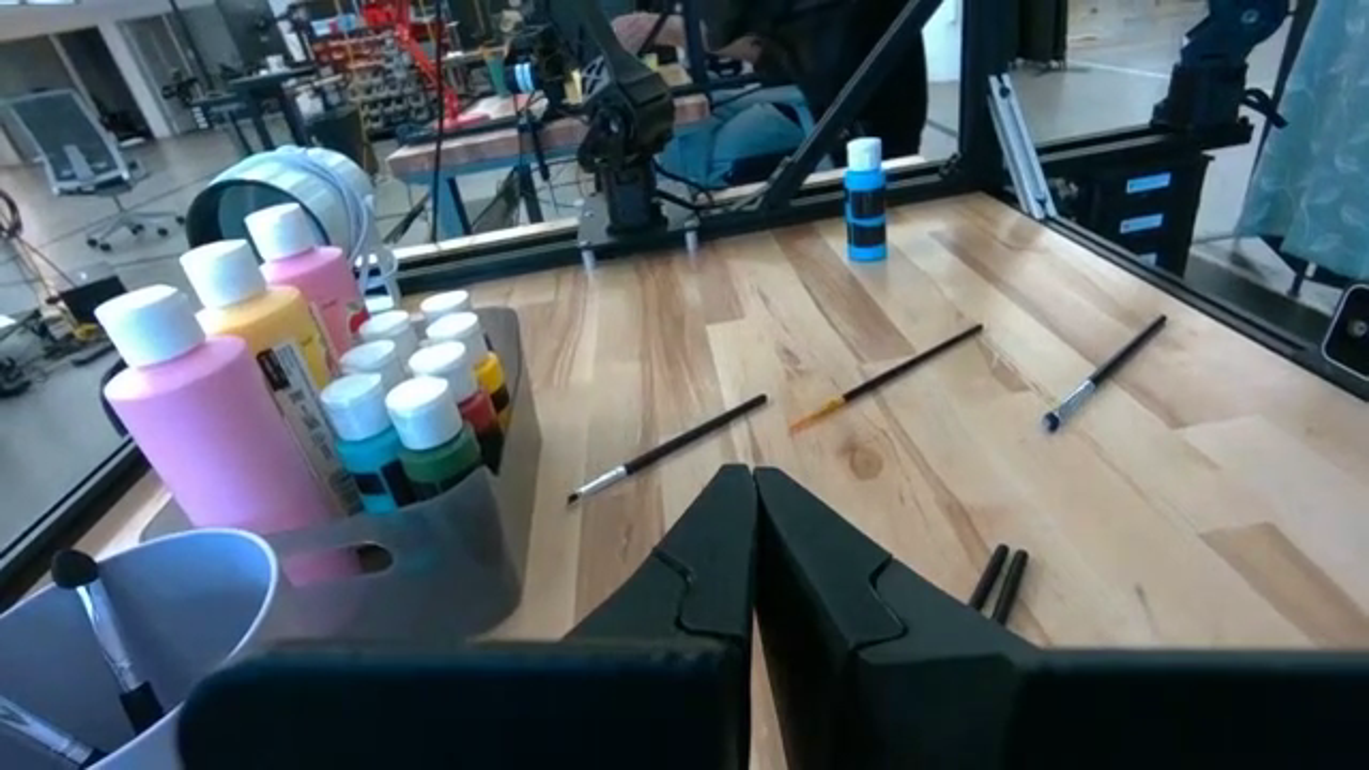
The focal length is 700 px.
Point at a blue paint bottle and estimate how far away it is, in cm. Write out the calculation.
Location: (867, 234)
Endpoints: (863, 137), (867, 259)
Size in the image = √((867 - 863)² + (259 - 137)²) = 122 px
Actual size ≈ 10.1 cm
Depth = focal length × actual size / size in the image = 700 × 10.1 / 122 = 58.0 cm
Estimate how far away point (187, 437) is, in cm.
25.7
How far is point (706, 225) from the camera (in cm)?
71.8
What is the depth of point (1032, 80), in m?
4.344
